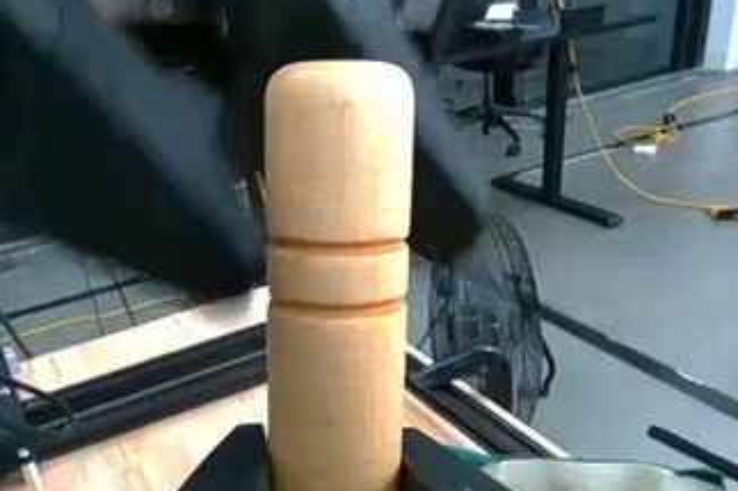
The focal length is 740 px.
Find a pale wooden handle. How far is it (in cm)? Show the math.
Pixel: (339, 350)
Opposite edges: (268, 399), (403, 399)
Size in pixels = 403 - 268 = 135 px
Physical size ~ 1.6 cm
Depth = focal length * physical size / size in pixels = 740 * 1.6 / 135 = 8.8 cm
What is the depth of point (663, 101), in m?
4.43
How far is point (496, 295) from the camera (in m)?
1.80
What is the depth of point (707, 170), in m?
3.40
